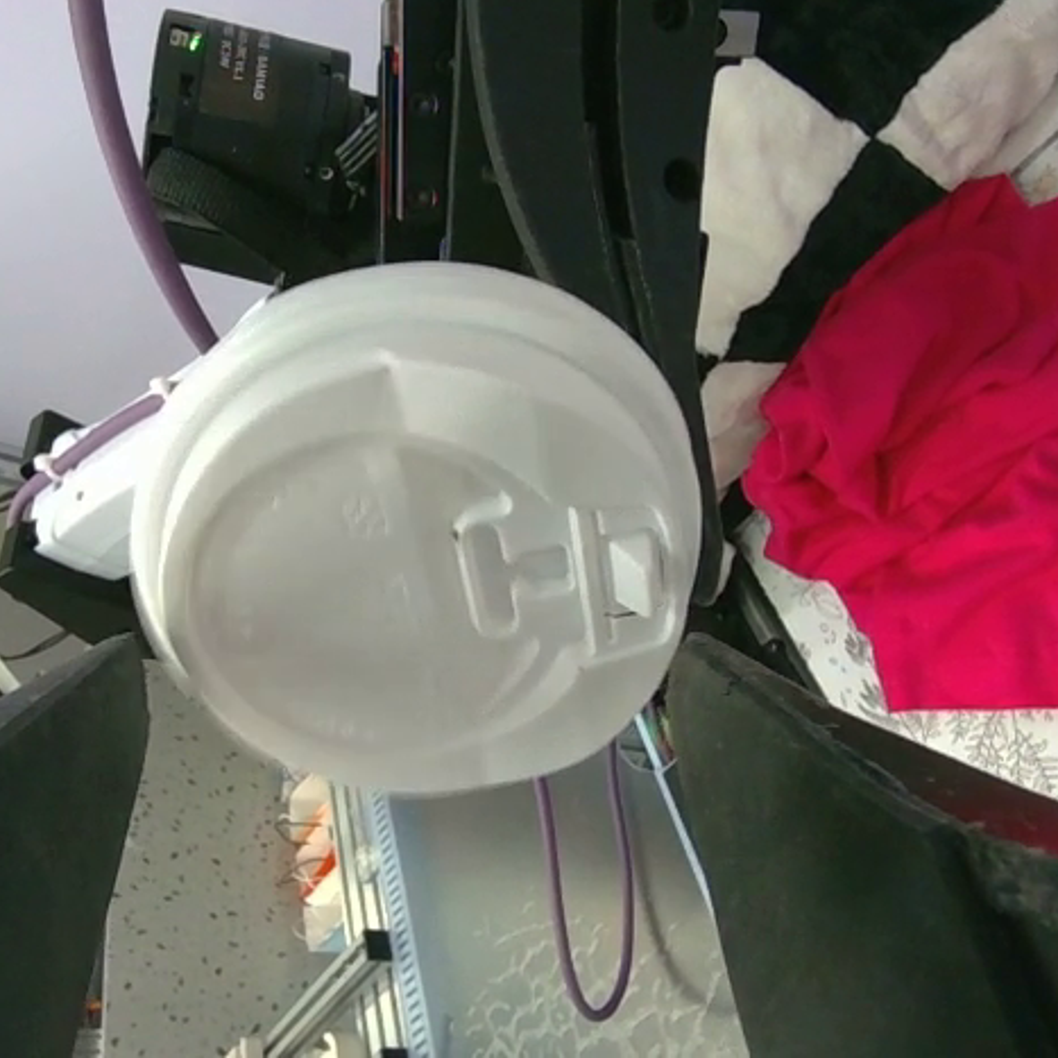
For my lab report, what is the width of the white plastic lid?
About 80 millimetres
Tell me the distance from the viewpoint to the white plastic lid.
About 131 millimetres
